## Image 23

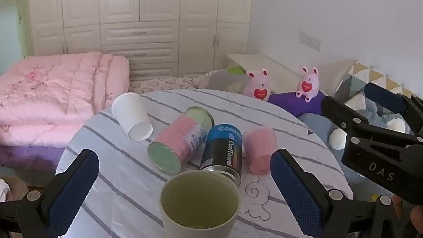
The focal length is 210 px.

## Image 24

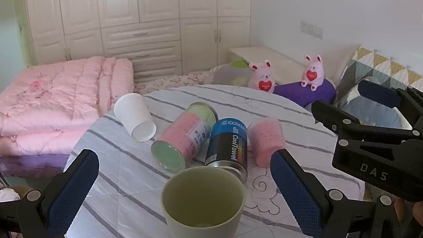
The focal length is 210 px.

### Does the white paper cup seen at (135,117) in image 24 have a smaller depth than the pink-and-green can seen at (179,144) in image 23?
no

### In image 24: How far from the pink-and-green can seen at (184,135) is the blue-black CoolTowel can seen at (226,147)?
0.069 m

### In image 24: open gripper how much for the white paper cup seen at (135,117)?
0.059 m

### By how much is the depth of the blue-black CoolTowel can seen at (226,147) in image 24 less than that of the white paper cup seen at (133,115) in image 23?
0.103 m

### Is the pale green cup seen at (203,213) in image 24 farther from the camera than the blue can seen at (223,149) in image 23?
no

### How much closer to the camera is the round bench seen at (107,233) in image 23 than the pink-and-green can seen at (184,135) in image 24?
0.107 m

